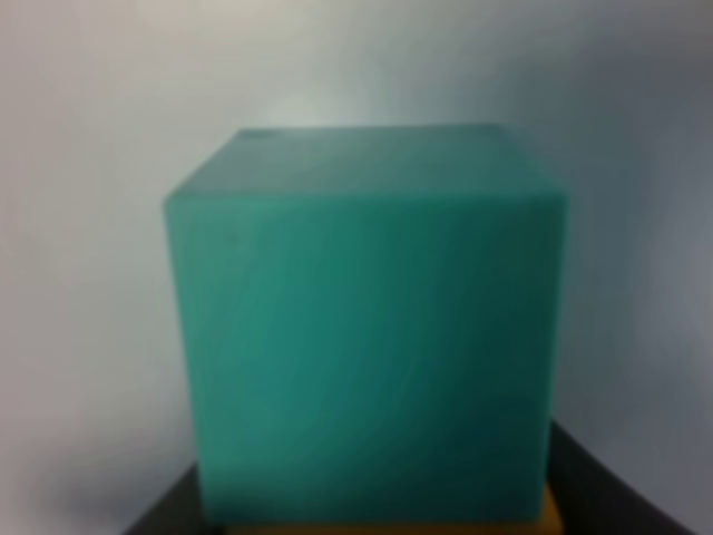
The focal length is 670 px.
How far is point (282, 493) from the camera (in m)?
0.078
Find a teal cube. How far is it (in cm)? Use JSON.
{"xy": [367, 322], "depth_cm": 7.0}
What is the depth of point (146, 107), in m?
0.097
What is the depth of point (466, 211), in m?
0.065
